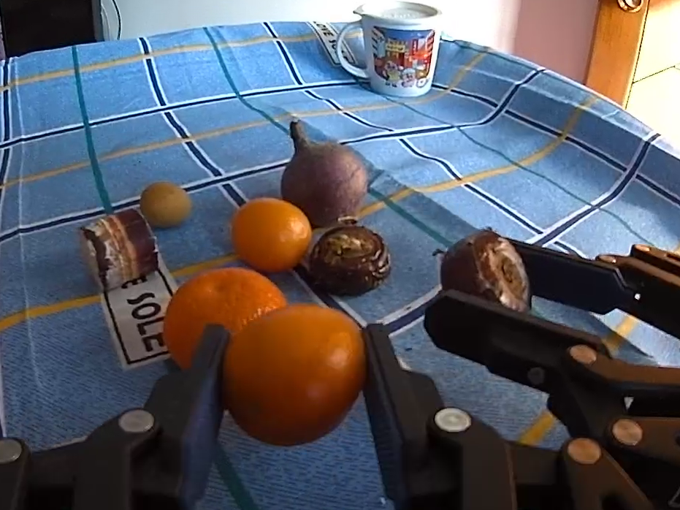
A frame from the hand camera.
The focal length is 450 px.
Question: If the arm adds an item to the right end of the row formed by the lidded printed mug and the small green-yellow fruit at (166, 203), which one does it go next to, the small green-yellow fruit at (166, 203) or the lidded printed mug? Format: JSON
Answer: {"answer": "the lidded printed mug"}

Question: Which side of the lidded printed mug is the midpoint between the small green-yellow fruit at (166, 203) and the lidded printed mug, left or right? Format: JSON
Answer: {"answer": "left"}

